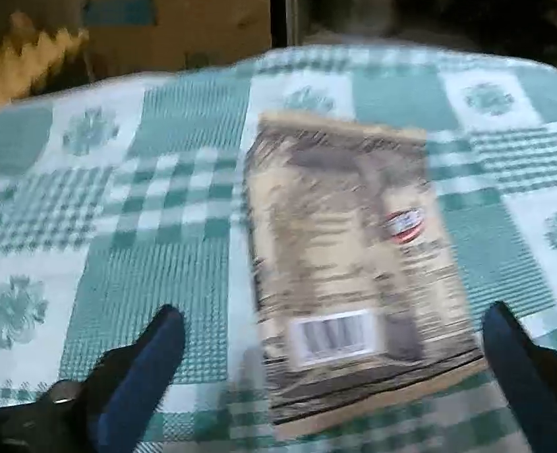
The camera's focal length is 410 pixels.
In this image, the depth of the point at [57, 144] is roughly 27 cm.
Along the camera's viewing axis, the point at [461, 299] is 16 cm out.
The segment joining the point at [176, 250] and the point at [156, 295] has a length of 3 cm.
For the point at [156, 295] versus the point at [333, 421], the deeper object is the point at [156, 295].
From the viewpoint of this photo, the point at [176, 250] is 20 cm away.
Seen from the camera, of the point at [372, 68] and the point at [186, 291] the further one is the point at [372, 68].
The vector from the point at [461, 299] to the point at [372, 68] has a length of 22 cm.
